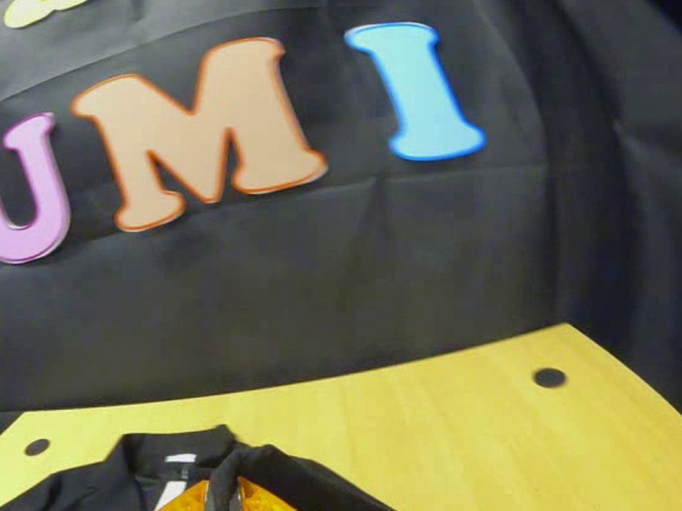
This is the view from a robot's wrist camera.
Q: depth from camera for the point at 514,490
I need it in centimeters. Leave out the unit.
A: 32.5
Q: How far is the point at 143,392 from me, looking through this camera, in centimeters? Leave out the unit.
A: 66.3
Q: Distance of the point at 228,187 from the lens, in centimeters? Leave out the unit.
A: 63.6
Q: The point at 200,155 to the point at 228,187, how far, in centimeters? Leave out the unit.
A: 7.7
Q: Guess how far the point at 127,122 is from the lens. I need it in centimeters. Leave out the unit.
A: 59.1
